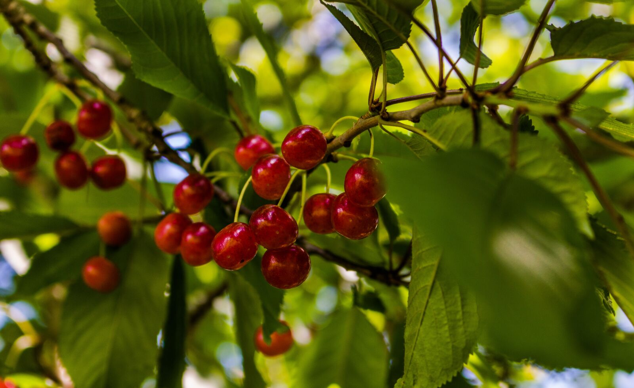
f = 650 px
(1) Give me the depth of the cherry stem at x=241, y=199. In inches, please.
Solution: 10.5 in
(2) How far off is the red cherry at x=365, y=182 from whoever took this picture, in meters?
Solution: 0.232 m
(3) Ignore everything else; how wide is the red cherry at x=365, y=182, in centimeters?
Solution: 1.7 cm
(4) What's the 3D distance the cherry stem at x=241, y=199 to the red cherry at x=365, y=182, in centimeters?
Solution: 6.0 cm
